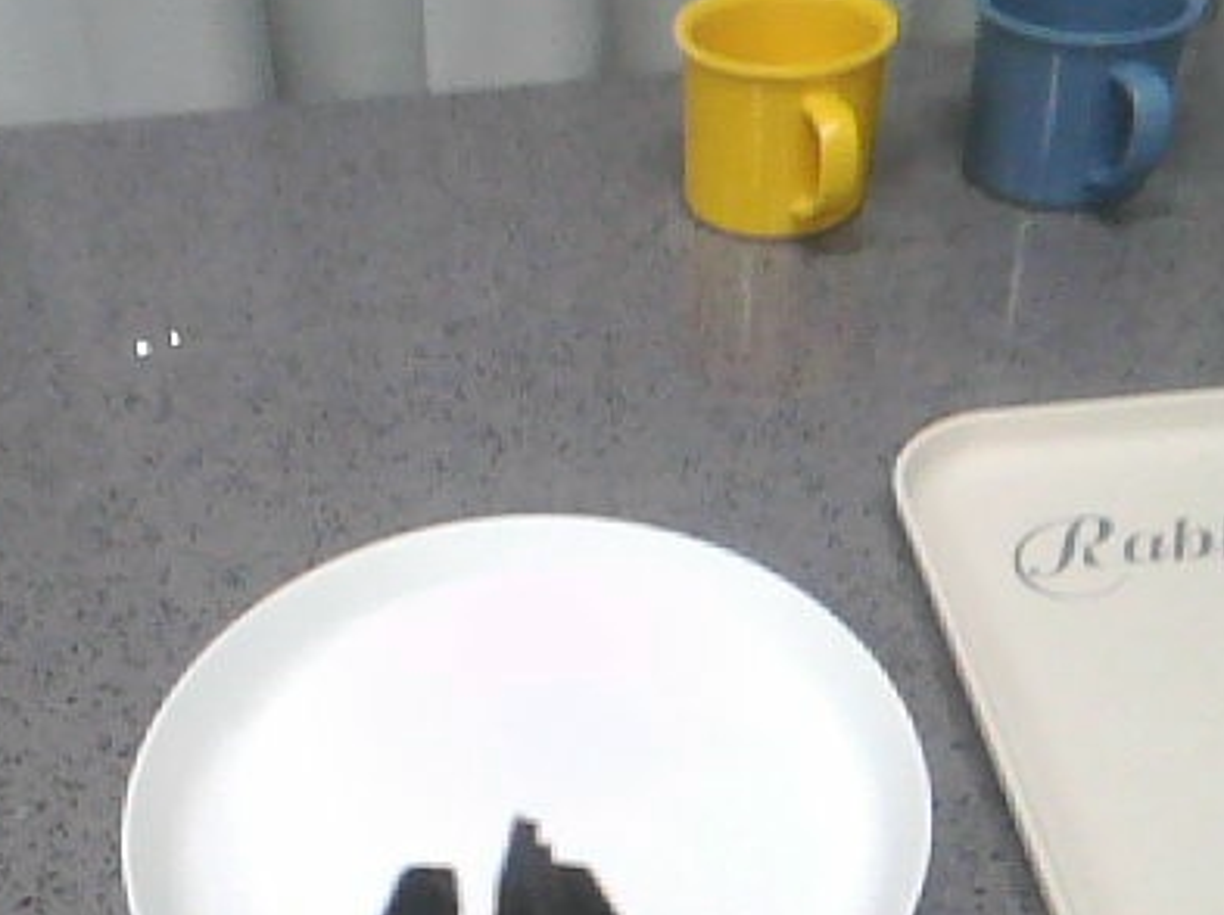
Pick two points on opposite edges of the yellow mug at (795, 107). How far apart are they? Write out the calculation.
Actual size ~ 6.5 cm
Edges: (686, 107), (879, 107)
Apparent size = 879 - 686 = 193 px
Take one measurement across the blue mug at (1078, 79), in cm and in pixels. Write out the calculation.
Actual size ~ 6.6 cm
Edges: (977, 70), (1173, 88)
Apparent size = sqrt((1173 - 977)**2 + (88 - 70)**2) = 197 px
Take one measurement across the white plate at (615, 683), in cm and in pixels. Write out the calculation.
Actual size ~ 18.5 cm
Edges: (129, 791), (930, 801)
Apparent size = sqrt((930 - 129)**2 + (801 - 791)**2) = 801 px
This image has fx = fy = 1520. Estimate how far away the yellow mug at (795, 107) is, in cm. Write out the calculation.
Depth = focal length * actual size / apparent size = 1520 * 6.5 / 193 = 51.2 cm
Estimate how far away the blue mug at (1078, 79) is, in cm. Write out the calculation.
Depth = focal length * actual size / apparent size = 1520 * 6.6 / 197 = 50.9 cm
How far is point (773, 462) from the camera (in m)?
0.46
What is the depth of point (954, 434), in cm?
44.4
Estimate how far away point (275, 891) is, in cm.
35.9
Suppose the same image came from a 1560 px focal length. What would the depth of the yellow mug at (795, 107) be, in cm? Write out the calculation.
Depth = focal length * actual size / apparent size = 1560 * 6.5 / 193 = 52.5 cm
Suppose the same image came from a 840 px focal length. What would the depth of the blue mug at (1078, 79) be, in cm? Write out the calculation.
Depth = focal length * actual size / apparent size = 840 * 6.6 / 197 = 28.1 cm
